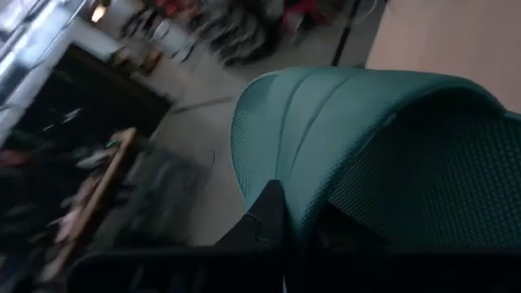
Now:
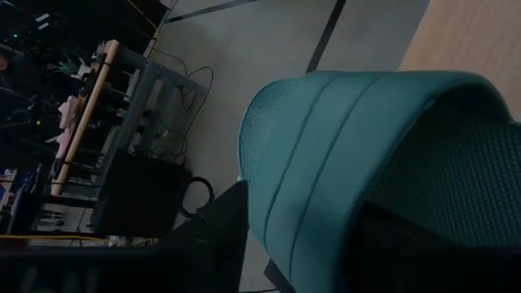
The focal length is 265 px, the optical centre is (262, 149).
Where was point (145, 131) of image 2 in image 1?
[146, 212]
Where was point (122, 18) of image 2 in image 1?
[134, 111]
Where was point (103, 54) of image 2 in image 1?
[119, 141]
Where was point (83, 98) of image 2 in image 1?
[95, 179]
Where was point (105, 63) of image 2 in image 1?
[120, 149]
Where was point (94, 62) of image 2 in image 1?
[109, 149]
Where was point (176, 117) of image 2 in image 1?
[178, 197]
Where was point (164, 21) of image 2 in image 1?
[170, 113]
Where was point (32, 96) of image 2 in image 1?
[46, 180]
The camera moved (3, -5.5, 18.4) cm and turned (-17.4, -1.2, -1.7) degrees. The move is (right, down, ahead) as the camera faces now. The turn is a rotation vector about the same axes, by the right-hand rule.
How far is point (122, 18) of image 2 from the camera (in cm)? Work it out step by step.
In image 1: (134, 111)
Lens distortion: small
Without the rotation = (134, 111) rotated by (17.4, 1.2, 1.7) degrees = (131, 19)
Shift in x = 131 − 122 = 9 px, too small to triangulate
Depth by eye ≈ 313.2 cm
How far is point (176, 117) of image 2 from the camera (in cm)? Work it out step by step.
In image 1: (178, 197)
Lens distortion: small
Without the rotation = (178, 197) rotated by (17.4, 1.2, 1.7) degrees = (184, 113)
Shift in x = 184 − 176 = 8 px, too small to triangulate
Depth by eye ≈ 260.7 cm
